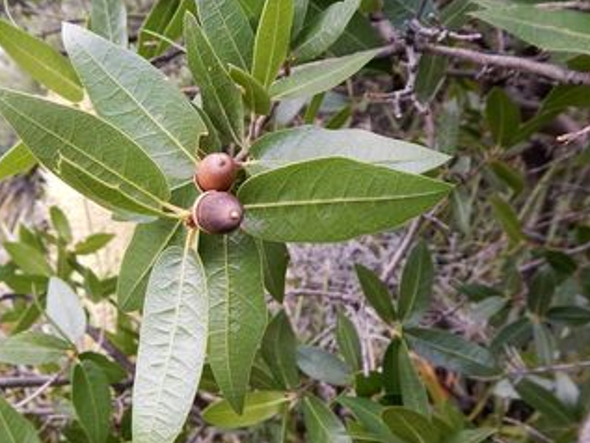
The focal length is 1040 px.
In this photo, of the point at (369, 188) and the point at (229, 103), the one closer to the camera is the point at (369, 188).
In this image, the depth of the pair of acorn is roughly 337 mm.
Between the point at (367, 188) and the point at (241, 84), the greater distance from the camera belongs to the point at (241, 84).
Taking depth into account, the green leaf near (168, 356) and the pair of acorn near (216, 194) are 54 mm apart.
